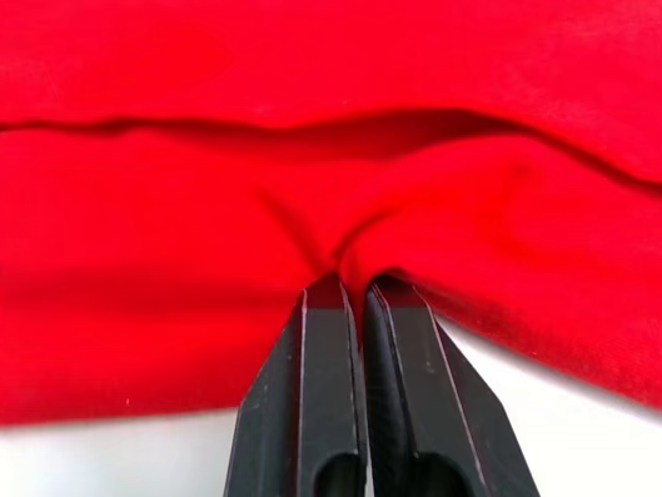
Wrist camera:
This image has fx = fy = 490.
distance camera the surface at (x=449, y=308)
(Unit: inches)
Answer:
3.5 in
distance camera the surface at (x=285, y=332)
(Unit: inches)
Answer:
2.9 in
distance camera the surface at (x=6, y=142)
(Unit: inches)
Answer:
4.2 in
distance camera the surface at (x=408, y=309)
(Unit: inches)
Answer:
2.9 in
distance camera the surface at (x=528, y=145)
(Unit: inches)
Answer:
3.6 in
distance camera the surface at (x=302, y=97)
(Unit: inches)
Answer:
4.0 in
